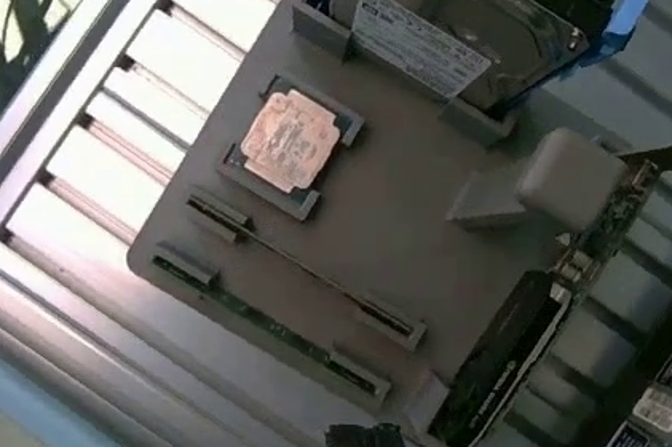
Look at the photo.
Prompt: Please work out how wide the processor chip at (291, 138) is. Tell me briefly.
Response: 44 mm

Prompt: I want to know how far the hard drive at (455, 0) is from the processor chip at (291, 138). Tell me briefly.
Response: Close to 131 mm.

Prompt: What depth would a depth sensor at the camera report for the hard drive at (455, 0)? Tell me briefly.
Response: I'd say 224 mm.

